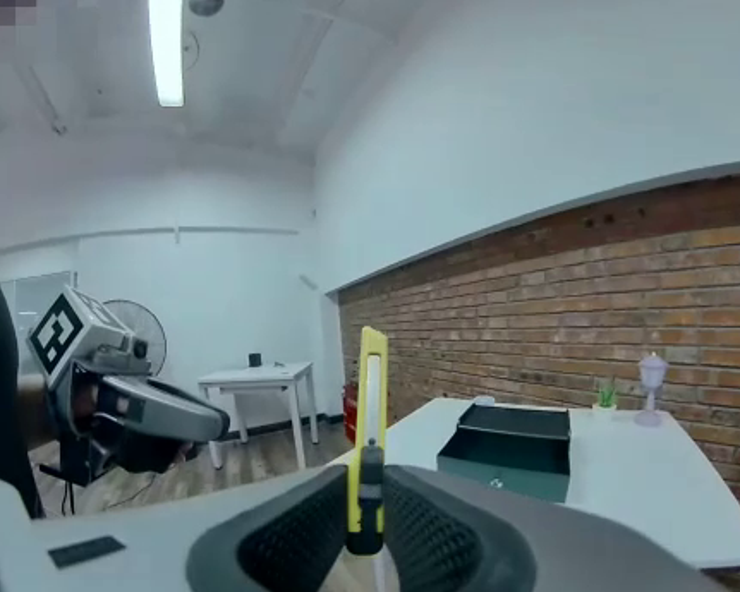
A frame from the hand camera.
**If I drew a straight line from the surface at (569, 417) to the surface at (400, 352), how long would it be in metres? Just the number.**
1.33

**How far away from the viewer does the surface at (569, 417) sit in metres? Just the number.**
0.44

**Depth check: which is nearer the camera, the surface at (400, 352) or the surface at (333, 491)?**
surface at (333, 491)

